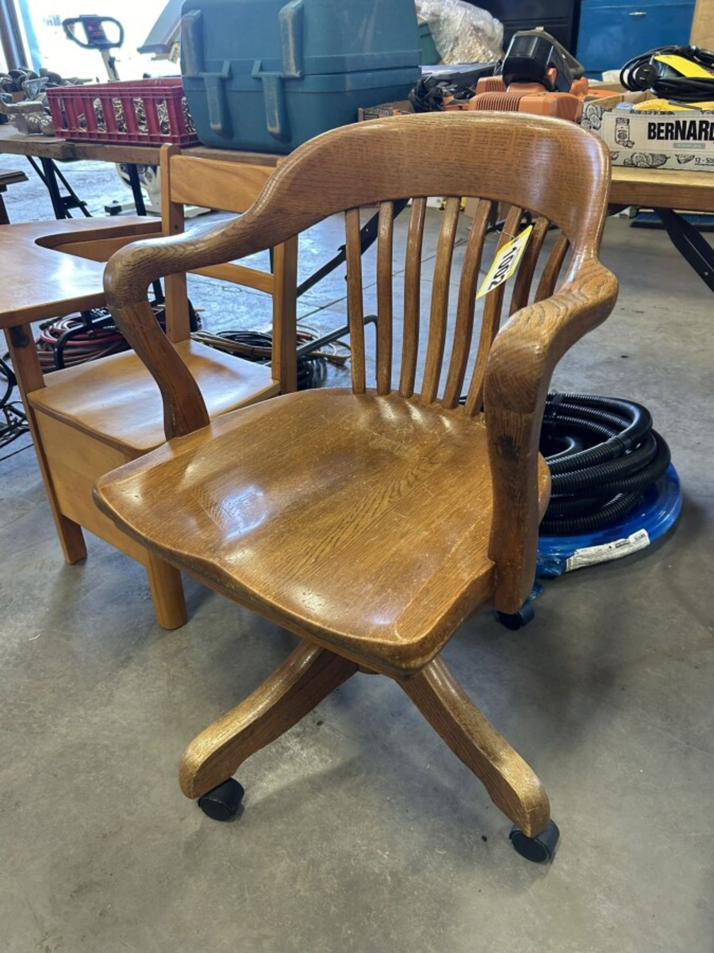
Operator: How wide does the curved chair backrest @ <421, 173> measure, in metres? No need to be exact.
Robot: Roughly 0.61 metres.
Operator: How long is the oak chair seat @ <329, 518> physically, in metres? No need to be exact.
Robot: Roughly 0.51 metres.
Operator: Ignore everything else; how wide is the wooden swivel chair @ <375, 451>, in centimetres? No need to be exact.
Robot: Roughly 56 centimetres.
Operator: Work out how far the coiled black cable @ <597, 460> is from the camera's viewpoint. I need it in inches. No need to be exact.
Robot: Roughly 66 inches.
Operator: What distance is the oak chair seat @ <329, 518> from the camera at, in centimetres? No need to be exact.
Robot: Roughly 111 centimetres.
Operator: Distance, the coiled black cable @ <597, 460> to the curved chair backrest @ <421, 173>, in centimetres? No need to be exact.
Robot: Roughly 64 centimetres.
